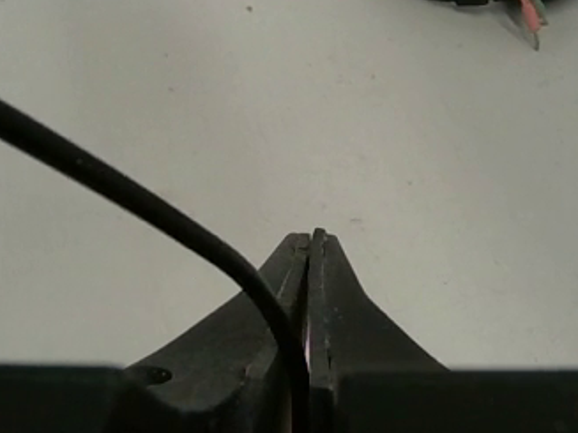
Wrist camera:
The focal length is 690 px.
Could you estimate how far the point at x=504, y=7 is from the camera? Measure in inches. Answer in JSON.

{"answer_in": 20.8}

Could you estimate how far the point at x=518, y=230 is from the camera? Measure in inches. Answer in JSON.

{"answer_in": 15.0}

Could you estimate how far the point at x=407, y=308 is from the camera? Measure in inches. Answer in JSON.

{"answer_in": 13.4}

Could you estimate how far the point at x=250, y=234 is from the camera? Measure in inches. Answer in JSON.

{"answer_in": 14.2}

Could you estimate how far the point at x=244, y=53 is from the camera? Measure in inches. Answer in JSON.

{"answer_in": 18.0}

Could you estimate how far the point at x=474, y=198 is from the camera? Measure in inches. Answer in JSON.

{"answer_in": 15.5}

